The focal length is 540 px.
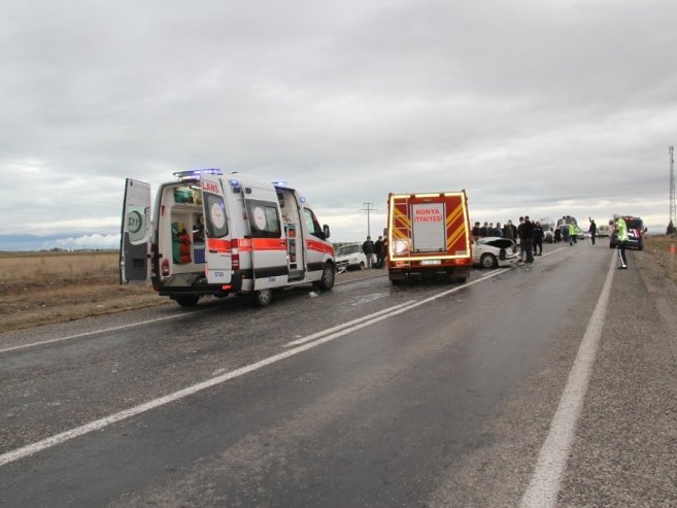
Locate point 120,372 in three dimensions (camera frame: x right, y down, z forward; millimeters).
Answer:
(-2473, 1341, 6139)

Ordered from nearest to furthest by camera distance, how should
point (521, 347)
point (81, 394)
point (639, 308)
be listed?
1. point (81, 394)
2. point (521, 347)
3. point (639, 308)

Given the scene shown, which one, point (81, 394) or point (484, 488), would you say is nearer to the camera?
point (484, 488)

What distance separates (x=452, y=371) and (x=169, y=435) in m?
3.04

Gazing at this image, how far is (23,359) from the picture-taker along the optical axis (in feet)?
23.0

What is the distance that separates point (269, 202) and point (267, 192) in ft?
0.75

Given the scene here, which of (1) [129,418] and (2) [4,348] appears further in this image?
(2) [4,348]

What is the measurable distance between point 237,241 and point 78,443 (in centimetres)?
675

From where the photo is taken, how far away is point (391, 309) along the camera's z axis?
34.7ft

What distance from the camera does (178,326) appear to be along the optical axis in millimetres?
9415

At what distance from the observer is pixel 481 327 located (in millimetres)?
8380

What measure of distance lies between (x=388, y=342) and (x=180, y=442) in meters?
3.89

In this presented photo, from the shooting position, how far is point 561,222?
159 feet

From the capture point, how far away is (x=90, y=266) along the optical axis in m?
31.3

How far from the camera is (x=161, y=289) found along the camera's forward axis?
11016mm

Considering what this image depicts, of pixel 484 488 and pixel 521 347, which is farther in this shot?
pixel 521 347

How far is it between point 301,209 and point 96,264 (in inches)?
993

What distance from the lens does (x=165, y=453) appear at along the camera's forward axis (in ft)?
12.4

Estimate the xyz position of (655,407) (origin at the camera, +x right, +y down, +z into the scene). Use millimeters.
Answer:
(2712, 1312, 4594)

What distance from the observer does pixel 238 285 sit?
10595 millimetres

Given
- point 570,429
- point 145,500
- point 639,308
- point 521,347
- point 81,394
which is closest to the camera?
point 145,500

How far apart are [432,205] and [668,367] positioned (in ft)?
34.7

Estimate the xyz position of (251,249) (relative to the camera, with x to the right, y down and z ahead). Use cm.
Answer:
(-176, -8, 1102)
